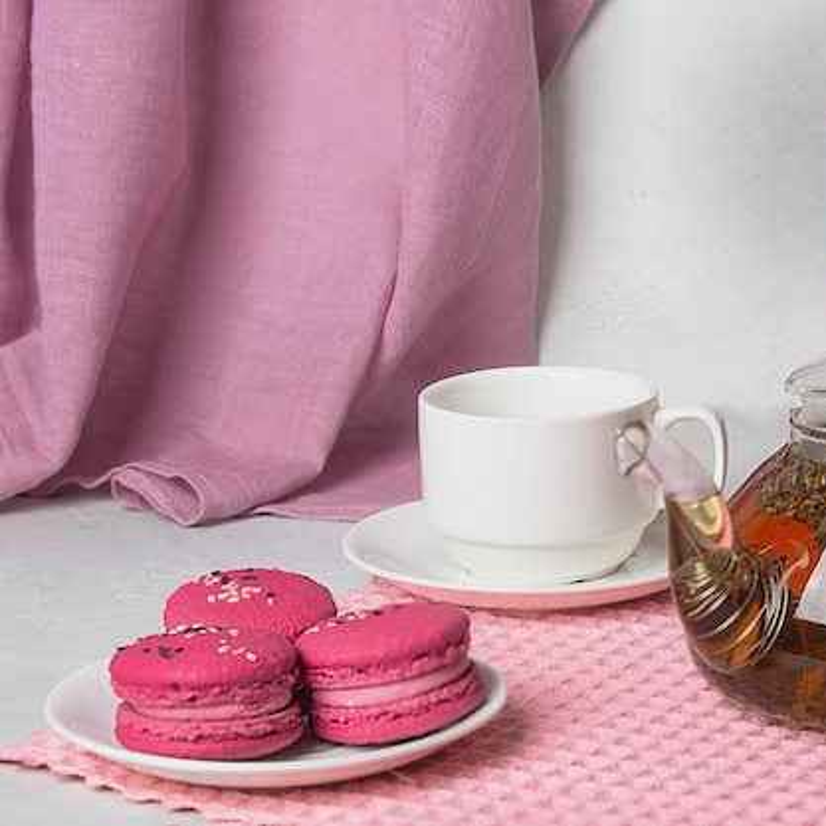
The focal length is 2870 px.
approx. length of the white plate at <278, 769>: 5.6 in
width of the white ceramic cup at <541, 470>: 3.2 in
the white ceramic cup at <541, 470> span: 4.5 in
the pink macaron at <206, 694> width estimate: 2.2 in
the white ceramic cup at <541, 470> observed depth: 42.4 in
